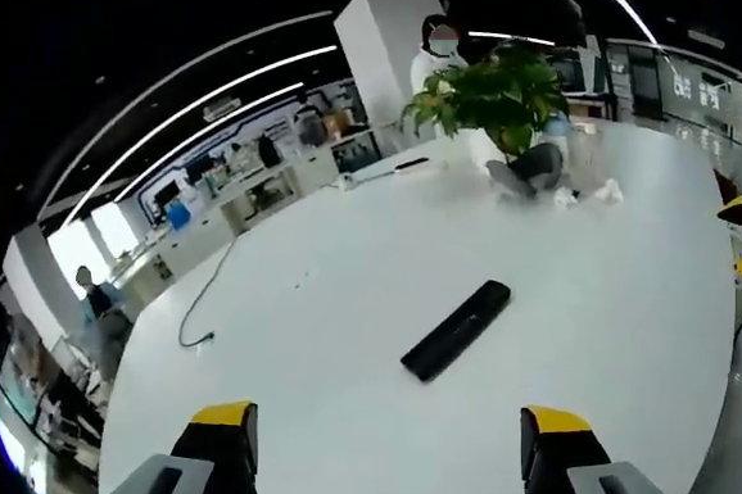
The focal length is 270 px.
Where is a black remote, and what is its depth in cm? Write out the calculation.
Location: (456, 327)
Endpoints: (447, 317), (471, 343)
Apparent size = √((471 − 447)² + (343 − 317)²) = 35 px
Real size ≈ 3.9 cm
Distance = focal length × real size / apparent size = 270 × 3.9 / 35 = 30.1 cm
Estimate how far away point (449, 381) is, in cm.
24.7
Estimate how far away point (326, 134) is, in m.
2.869
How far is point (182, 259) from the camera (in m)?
2.047
